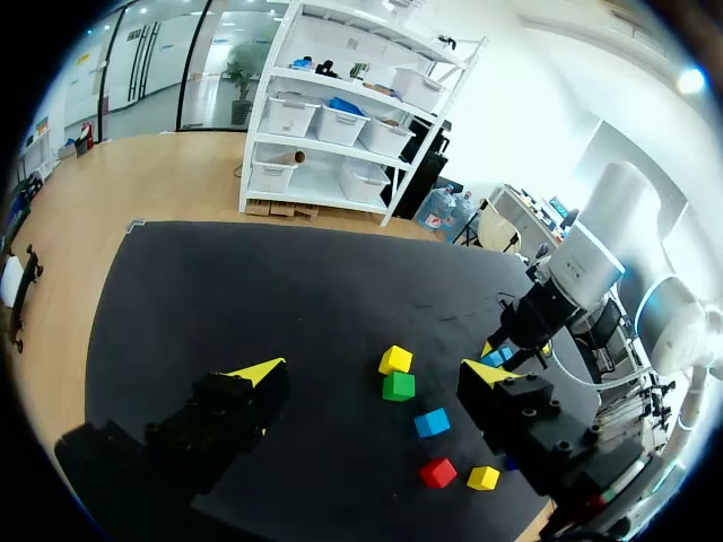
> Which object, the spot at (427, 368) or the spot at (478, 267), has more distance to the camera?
the spot at (478, 267)
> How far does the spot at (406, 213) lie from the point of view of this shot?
~213.7 centimeters
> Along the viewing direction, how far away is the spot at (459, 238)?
~204.4 centimeters
